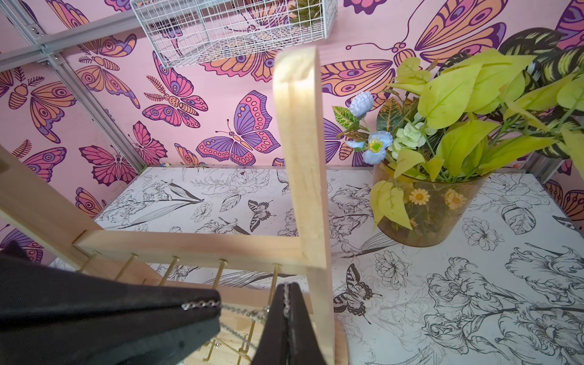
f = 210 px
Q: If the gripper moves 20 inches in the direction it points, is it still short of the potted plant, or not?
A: No
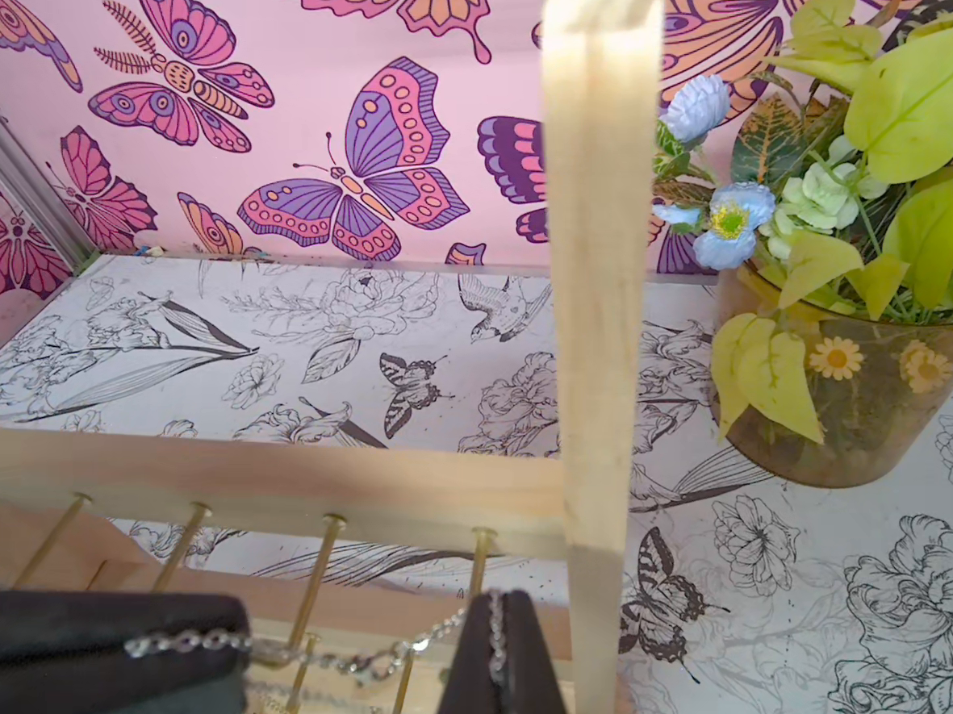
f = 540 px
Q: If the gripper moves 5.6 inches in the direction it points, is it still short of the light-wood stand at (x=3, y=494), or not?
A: No
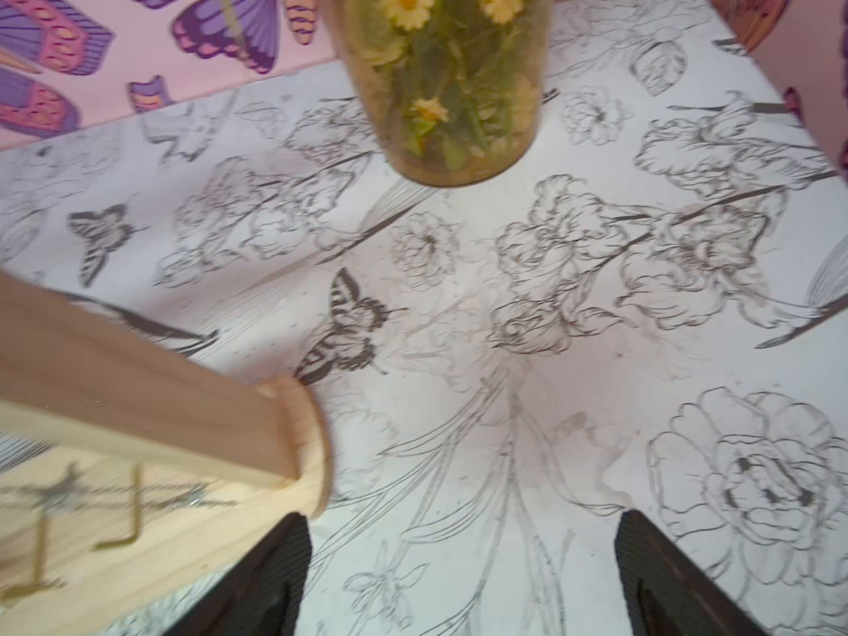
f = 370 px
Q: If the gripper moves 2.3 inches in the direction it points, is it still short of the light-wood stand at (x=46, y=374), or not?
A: No
